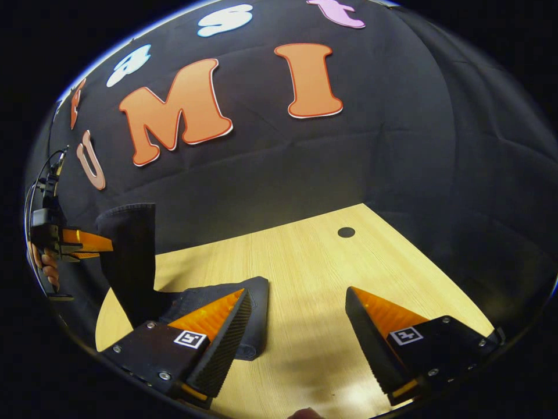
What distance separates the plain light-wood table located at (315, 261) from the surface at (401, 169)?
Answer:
499 mm
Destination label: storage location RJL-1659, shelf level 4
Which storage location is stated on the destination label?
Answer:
RJL-1659
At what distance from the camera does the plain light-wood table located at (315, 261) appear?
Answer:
489 mm
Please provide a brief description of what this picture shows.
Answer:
A fisheye view shows gripper jaws above a light-wood table with a dark L-shaped object on it, in front of a black backdrop decorated with colourful letters, while another gripper is visible at the left.
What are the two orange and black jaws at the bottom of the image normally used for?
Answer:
Grasping and holding objects.
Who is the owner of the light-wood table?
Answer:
The owner of the table cannot be determined from the image.
